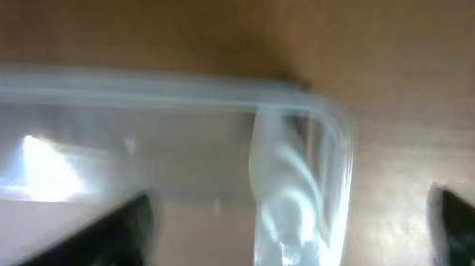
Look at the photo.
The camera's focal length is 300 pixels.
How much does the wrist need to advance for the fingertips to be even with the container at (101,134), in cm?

14.0 centimeters.

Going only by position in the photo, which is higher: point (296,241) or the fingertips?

The fingertips.

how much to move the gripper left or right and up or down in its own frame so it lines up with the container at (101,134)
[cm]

Left: 15.0 centimeters / down: 6.0 centimeters.

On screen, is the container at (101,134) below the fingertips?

No.

